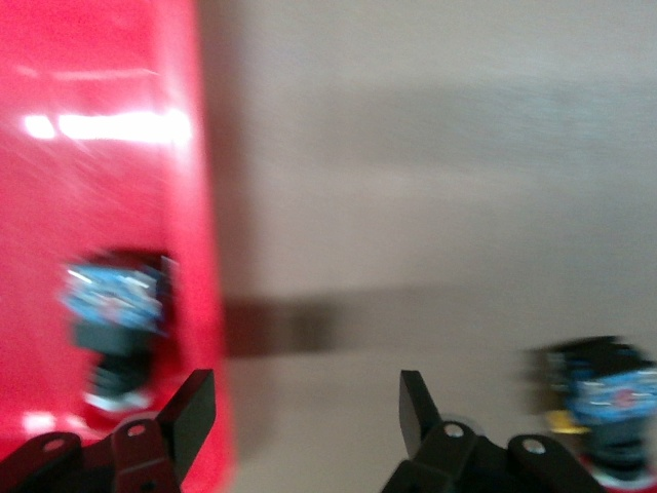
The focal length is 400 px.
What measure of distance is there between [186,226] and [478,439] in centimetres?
13.1

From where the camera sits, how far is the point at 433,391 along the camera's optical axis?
8.32 inches

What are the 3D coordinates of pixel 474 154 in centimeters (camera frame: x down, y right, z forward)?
(-4.3, 6.3, 17.5)

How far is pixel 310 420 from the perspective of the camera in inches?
8.53

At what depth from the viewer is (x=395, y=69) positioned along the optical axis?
165 millimetres

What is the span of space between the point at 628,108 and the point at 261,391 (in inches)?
8.59

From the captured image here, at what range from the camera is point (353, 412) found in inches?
8.47

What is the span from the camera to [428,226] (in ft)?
0.606

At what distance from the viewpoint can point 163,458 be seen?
0.091 meters

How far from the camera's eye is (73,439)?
0.104 m

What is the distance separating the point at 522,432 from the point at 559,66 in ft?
0.613

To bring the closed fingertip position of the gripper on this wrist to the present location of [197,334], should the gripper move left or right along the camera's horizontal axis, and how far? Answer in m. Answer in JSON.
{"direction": "left", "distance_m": 0.049}

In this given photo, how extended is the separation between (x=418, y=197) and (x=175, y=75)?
0.369 ft

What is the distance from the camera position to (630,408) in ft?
0.600

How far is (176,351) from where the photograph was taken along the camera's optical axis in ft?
0.622

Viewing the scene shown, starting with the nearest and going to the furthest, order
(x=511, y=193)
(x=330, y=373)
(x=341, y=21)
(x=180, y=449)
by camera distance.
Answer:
(x=180, y=449) → (x=341, y=21) → (x=511, y=193) → (x=330, y=373)

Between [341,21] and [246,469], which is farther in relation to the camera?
[246,469]

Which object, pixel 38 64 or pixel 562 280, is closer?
pixel 38 64

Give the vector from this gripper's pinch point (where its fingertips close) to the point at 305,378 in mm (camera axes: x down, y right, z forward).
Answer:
(5, -4, 44)

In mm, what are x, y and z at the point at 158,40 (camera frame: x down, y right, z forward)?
(-84, -69, 158)

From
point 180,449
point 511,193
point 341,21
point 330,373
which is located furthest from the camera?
point 330,373

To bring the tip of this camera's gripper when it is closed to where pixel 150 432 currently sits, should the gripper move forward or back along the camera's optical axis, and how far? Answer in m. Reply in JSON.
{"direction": "back", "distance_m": 0.056}

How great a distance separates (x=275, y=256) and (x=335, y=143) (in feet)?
0.193

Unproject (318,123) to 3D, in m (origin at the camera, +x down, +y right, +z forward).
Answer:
(-0.055, -0.006, 0.171)

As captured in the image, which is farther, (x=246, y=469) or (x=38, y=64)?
(x=246, y=469)

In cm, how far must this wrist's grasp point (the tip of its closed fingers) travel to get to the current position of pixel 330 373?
4.5

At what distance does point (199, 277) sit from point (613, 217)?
189 mm
